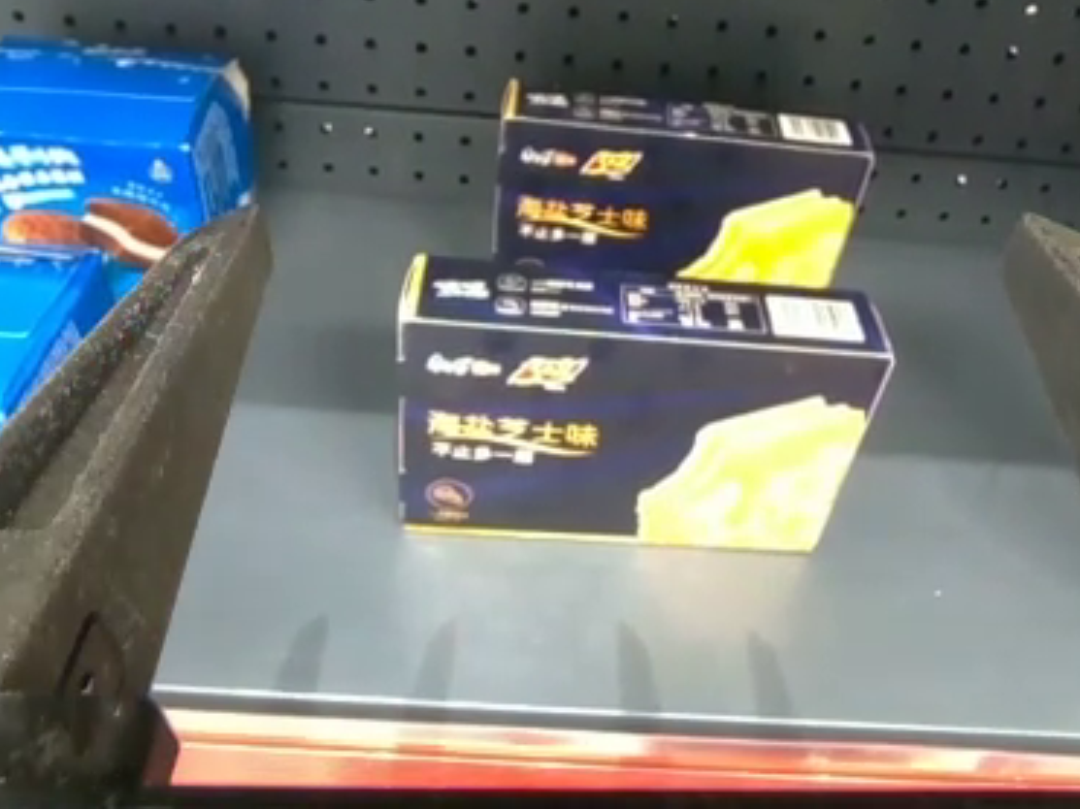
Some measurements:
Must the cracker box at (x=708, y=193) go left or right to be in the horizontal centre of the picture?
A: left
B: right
A: left
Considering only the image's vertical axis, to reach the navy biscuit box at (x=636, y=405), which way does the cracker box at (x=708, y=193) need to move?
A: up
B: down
B: down
